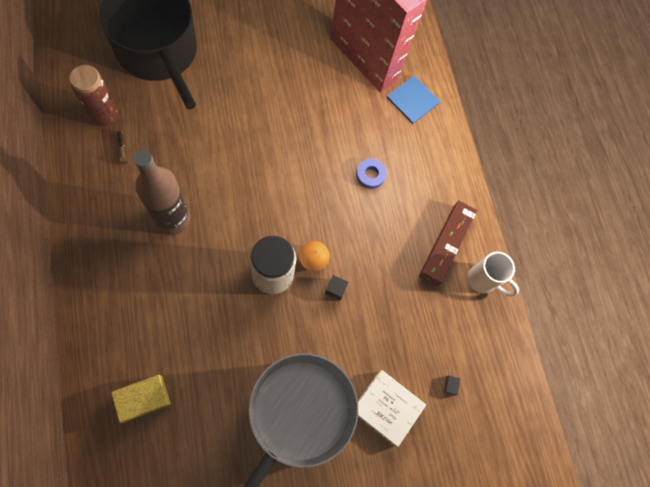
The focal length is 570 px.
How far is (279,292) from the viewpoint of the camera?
47.21 inches

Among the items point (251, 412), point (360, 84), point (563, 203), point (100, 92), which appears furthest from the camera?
point (563, 203)

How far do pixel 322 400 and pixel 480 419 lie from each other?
1.077 ft

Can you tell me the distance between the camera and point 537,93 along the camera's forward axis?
249.0 centimetres

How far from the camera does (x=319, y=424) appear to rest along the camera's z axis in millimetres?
1133

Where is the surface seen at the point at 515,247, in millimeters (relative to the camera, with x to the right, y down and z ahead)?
(760, 18, 2262)

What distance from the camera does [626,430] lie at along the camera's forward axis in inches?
82.02

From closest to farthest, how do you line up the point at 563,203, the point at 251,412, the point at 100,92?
1. the point at 251,412
2. the point at 100,92
3. the point at 563,203

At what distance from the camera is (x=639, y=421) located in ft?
6.881

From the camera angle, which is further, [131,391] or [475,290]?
[475,290]

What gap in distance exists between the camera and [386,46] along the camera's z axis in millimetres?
1236

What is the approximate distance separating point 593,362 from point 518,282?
0.401m

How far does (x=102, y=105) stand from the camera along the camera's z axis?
1214 millimetres

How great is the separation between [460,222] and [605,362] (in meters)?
1.282

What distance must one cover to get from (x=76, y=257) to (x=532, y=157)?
6.176 feet

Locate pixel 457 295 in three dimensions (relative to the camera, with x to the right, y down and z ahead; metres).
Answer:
(0.292, 0.113, 1.244)

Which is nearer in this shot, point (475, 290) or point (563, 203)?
point (475, 290)

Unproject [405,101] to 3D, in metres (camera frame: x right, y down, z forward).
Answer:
(0.193, -0.344, 1.368)

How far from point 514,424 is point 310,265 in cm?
53.5

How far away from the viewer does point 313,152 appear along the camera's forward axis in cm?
131.6

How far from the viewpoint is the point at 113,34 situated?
4.376 feet

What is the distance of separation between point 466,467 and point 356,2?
3.280 feet
